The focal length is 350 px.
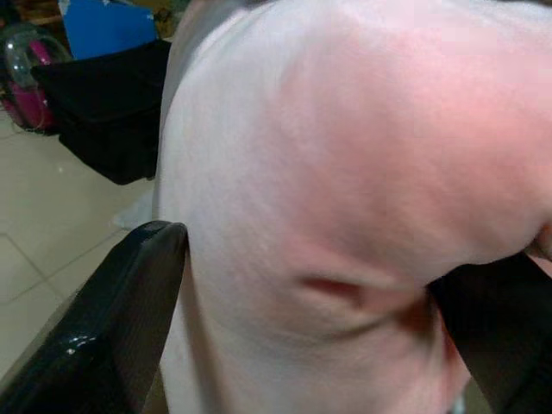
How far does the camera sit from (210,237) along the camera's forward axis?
0.086 metres

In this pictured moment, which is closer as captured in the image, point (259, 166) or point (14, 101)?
point (259, 166)

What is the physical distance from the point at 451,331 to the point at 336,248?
0.148ft

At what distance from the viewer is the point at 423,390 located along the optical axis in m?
0.095

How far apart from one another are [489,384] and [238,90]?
0.083m

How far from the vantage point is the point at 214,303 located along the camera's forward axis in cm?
9.2

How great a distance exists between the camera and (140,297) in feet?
0.223

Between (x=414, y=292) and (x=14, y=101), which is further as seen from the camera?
(x=14, y=101)

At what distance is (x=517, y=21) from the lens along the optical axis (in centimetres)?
6.2

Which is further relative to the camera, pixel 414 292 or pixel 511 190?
pixel 414 292

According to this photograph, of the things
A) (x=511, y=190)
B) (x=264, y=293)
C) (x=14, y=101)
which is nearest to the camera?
(x=511, y=190)

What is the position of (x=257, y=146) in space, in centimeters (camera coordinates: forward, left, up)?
(7.0, 0.4, 1.2)

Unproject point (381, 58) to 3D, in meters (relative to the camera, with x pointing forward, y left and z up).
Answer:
(0.058, -0.017, 0.024)

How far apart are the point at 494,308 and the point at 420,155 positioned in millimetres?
36

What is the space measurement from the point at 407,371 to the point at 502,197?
5.5 centimetres

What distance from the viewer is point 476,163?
55mm

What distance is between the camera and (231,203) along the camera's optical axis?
0.252 ft

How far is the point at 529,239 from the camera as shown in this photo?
0.200ft

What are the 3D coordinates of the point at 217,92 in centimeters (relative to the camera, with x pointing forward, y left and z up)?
(8.9, 1.5, 2.8)

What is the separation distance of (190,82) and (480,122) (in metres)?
0.086

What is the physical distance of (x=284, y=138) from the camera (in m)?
0.066

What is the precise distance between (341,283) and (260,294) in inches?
0.72

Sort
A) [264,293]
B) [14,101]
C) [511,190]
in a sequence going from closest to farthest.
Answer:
1. [511,190]
2. [264,293]
3. [14,101]
